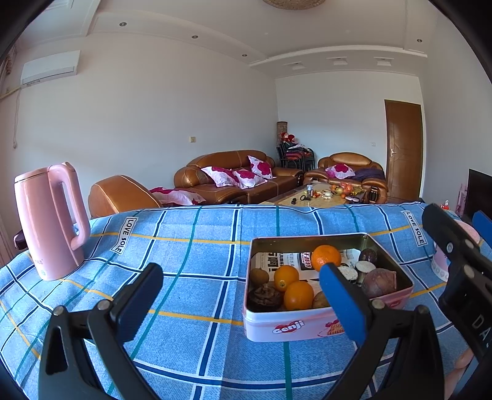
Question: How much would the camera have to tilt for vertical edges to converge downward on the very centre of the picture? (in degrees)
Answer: 74

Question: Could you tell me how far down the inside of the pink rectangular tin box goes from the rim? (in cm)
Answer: 4.5

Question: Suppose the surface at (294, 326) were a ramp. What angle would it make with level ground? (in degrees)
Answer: 89

